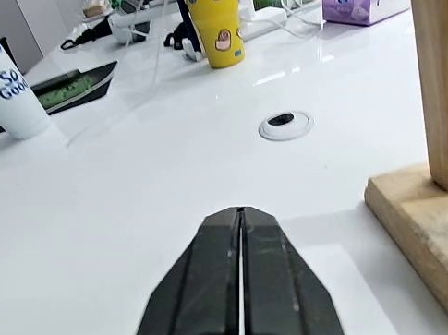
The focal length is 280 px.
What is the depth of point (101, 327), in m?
0.177
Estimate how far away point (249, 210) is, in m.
0.089
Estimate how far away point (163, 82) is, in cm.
51.2
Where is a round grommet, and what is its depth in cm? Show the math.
Position in the image: (285, 125)
Endpoints: (260, 125), (311, 125)
Size in pixels = 311 - 260 = 51 px
Real size ≈ 5.5 cm
Distance from the camera = focal length × real size / size in pixels = 280 × 5.5 / 51 = 30.2 cm
